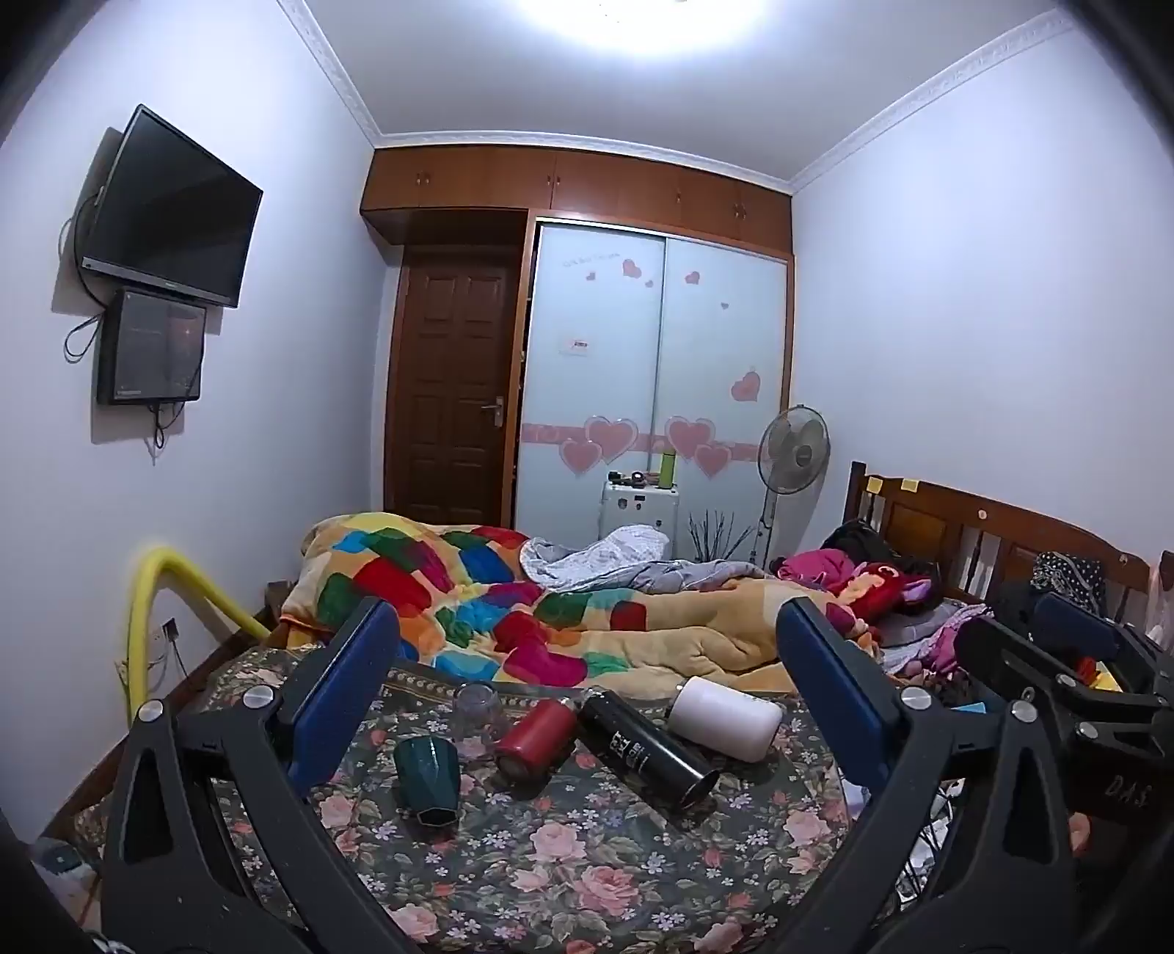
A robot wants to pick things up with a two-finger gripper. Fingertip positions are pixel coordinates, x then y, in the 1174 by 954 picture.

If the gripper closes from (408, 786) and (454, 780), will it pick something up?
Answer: No

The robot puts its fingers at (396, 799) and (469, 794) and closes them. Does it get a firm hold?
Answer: Yes

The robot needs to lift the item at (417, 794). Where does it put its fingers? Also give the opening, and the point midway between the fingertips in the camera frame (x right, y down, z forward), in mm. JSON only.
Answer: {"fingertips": [[391, 787], [470, 778]], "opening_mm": 86, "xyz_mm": [-161, 320, 365]}

